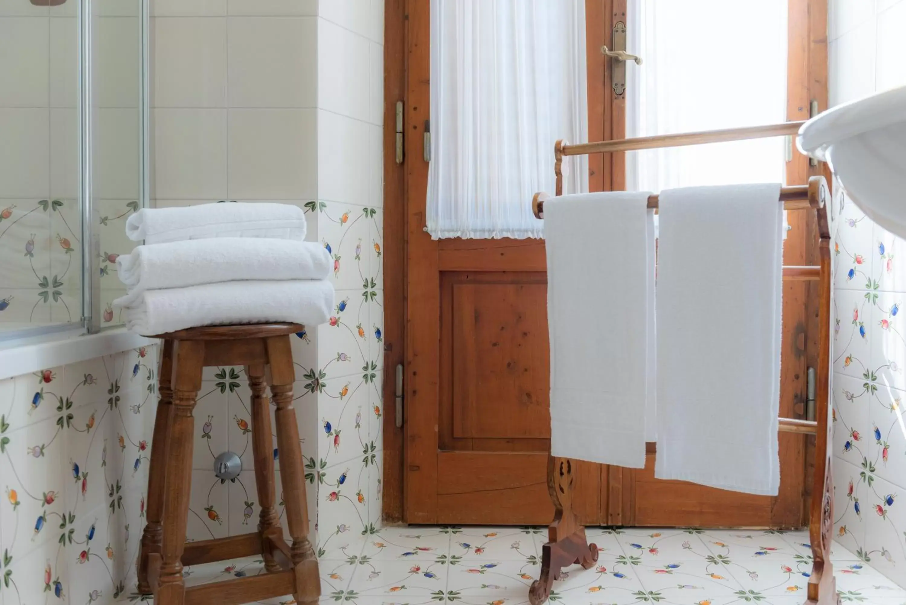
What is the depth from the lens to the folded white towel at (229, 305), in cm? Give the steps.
Edge pixels: (125, 312), (334, 299)
Real size across the view: about 37.4 cm
Size in the image = sqrt((334 - 125)^2 + (312 - 299)^2) = 209 px
Focal length: about 670 px
Distance = focal length * real size / size in the image = 670 * 37.4 / 209 = 119.9 cm
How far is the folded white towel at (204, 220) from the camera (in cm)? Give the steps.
Edge pixels: (125, 225), (306, 220)
Real size across the view: about 34.5 cm
Size in the image = sqrt((306 - 125)^2 + (225 - 220)^2) = 181 px
Distance = focal length * real size / size in the image = 670 * 34.5 / 181 = 127.7 cm
